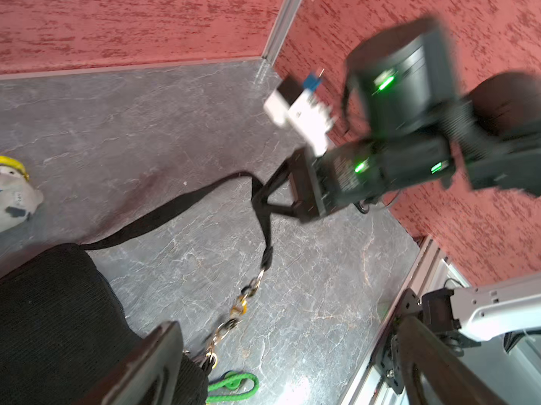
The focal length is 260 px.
Q1. From the fingertips, how far forward (along the gripper axis) is the black strap @ (137, 228)?
A1. 0.262 m

Q2. Which way is the black strap @ (137, 228), left or right of the gripper jaws?
A2. Left

